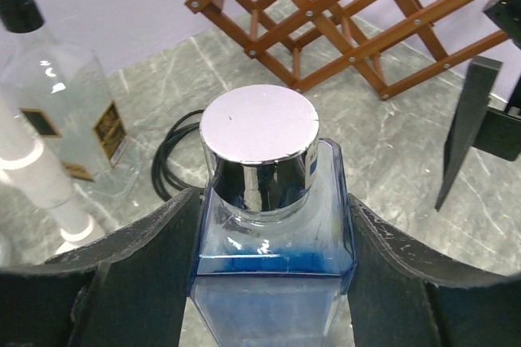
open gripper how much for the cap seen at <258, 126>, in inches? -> 1.2in
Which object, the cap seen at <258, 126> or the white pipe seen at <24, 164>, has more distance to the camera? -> The white pipe
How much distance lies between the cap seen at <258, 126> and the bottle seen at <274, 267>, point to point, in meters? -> 0.043m
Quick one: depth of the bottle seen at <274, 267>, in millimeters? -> 104mm
